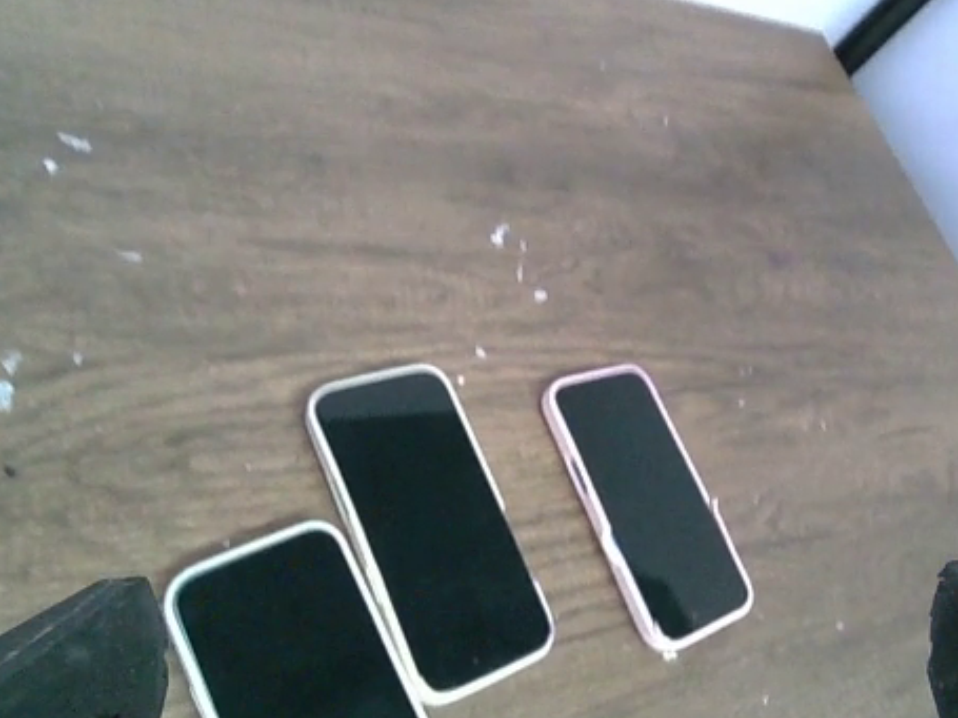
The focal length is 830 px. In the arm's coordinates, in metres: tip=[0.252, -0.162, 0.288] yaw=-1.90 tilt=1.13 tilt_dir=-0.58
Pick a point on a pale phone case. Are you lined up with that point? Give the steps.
Pale phone case: at (241, 552)
Going straight down, the gripper lands: below the picture
Error right in the picture ~ -0.005 m
Error up in the picture ~ 0.096 m
Picture right, in the arm's axes = (cos(yaw), sin(yaw)) = (cos(-1.90), sin(-1.90)) = (-0.323, -0.946)
Picture up, in the arm's axes = (-sin(yaw), cos(yaw)) = (0.946, -0.323)
Move = error right * picture right + error up * picture up = -0.005 * (-0.323, -0.946) + 0.096 * (0.946, -0.323) = (0.092, -0.026) m
New position = tip + move = (0.252, -0.162) + (0.092, -0.026) = (0.344, -0.188) m
Length of the move = sqrt(0.092**2 + (-0.026)**2) = 0.096 m
Lined up (within 0.02 m)? 0.096 >= 0.02, so no
